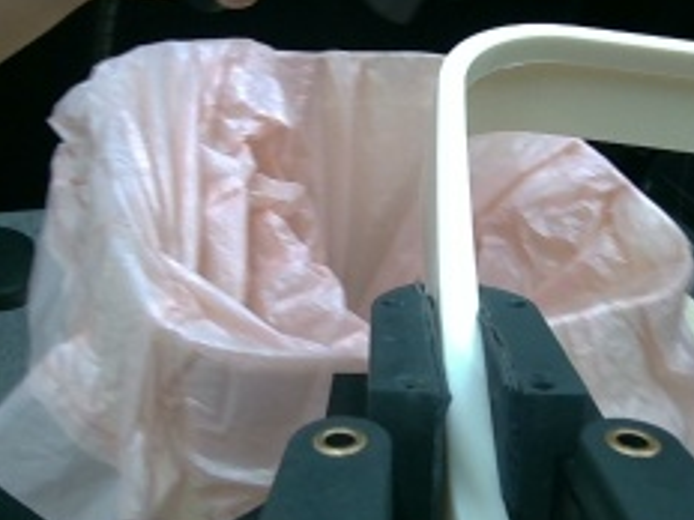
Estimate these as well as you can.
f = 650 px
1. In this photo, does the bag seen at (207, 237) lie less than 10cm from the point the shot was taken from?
No
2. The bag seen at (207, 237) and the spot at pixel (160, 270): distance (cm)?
4.8
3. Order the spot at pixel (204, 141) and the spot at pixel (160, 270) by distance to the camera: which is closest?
spot at pixel (160, 270)
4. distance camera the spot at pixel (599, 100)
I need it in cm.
18.2
